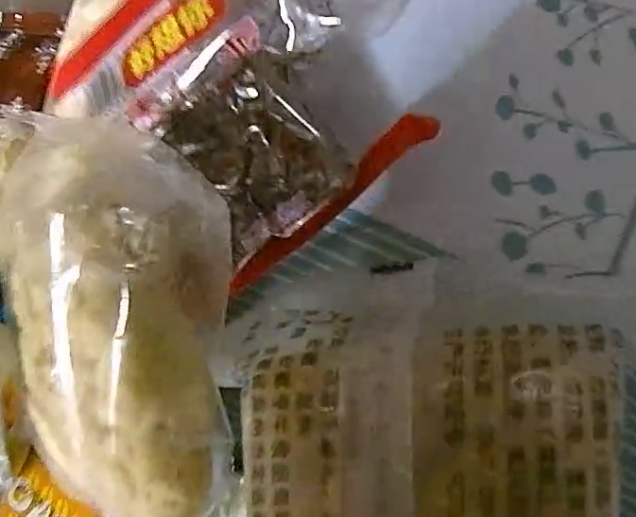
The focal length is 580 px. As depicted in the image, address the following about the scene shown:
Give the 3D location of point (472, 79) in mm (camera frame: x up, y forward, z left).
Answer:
(44, 131, -34)

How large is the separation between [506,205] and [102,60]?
0.109 m

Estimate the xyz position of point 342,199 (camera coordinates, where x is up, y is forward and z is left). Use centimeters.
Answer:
(1.3, 13.0, -0.5)

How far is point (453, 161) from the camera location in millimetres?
135

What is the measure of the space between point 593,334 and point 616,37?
7.5 cm

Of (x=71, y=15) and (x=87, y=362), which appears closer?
(x=87, y=362)

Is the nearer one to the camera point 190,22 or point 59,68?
point 190,22

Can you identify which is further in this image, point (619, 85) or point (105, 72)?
point (105, 72)

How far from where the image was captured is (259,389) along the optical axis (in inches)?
4.18

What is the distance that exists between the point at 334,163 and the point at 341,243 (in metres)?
0.027

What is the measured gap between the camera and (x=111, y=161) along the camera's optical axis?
124 millimetres

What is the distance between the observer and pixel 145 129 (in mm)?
133

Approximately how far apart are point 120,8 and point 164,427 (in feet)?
0.351

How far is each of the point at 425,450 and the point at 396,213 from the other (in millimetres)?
66

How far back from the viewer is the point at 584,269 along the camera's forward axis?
0.412ft

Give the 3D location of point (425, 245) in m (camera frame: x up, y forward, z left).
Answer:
(0.003, 0.140, -0.026)

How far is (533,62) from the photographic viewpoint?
0.125 metres

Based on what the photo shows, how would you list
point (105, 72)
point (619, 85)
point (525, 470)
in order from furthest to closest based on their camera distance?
1. point (105, 72)
2. point (619, 85)
3. point (525, 470)

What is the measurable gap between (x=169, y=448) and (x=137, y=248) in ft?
0.157

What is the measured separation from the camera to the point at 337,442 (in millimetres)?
98

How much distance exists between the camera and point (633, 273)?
0.121m

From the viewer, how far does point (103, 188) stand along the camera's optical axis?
12.2cm

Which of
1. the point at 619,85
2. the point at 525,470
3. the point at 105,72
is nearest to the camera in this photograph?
the point at 525,470
